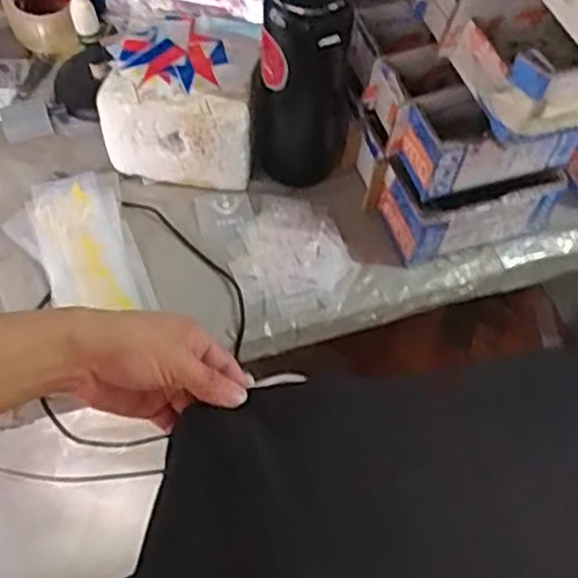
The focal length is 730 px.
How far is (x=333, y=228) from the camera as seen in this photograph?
75.1 cm

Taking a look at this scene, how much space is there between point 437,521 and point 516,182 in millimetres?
342

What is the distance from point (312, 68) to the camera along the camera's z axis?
0.703m

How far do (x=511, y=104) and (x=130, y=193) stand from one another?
417mm

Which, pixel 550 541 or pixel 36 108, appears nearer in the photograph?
pixel 550 541

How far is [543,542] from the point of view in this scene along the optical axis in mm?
473

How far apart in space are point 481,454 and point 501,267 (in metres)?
0.294

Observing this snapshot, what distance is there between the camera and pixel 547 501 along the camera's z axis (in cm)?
48.0

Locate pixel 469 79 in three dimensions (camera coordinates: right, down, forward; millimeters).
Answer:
(159, -184, 622)

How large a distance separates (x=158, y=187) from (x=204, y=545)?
40.1cm

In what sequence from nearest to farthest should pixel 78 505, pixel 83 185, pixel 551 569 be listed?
1. pixel 551 569
2. pixel 83 185
3. pixel 78 505

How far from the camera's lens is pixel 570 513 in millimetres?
473

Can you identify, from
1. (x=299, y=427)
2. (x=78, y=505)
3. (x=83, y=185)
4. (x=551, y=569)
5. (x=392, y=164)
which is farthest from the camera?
(x=78, y=505)

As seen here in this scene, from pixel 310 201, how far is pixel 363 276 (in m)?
0.104

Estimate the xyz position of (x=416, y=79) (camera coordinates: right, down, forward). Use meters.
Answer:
(0.125, -0.205, 0.693)

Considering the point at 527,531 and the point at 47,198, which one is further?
the point at 47,198

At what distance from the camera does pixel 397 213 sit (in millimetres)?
734

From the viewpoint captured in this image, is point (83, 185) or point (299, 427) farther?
point (83, 185)

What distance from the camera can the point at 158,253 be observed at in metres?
0.751

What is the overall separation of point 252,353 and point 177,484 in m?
0.208

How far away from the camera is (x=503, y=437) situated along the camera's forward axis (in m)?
0.498

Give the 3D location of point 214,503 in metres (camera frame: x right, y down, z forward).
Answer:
(-0.050, 0.142, 0.514)

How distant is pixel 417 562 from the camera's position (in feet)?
1.612
